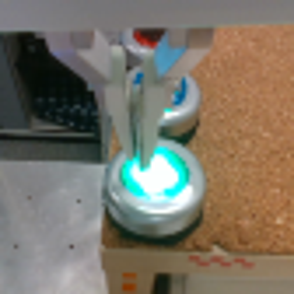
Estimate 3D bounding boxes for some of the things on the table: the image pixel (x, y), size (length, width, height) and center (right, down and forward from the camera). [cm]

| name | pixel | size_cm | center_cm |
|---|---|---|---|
| silver round push button | [155, 201] | [6.6, 5.9, 3.8] | [0.6, 3.3, 25.2] |

